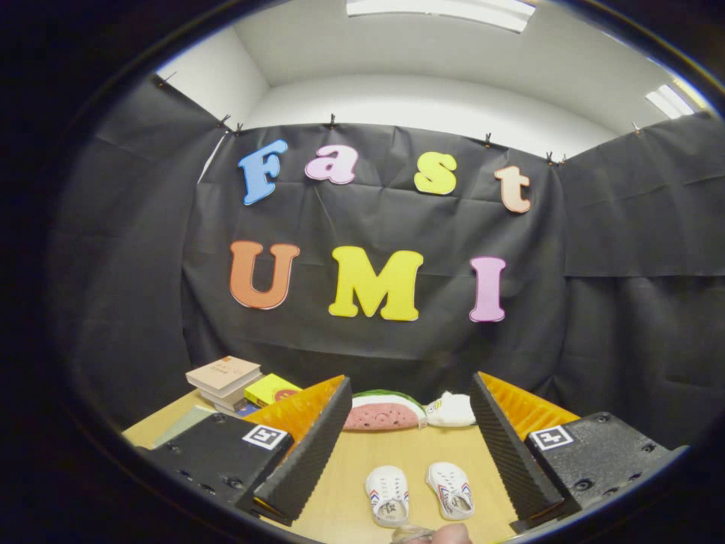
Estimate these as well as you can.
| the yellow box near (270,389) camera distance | 652 mm |
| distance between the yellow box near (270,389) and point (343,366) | 337 mm |
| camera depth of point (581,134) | 892 mm |
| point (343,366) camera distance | 899 mm |
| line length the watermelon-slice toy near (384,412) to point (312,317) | 493 mm |
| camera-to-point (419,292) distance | 929 mm |
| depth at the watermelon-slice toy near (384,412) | 602 mm |
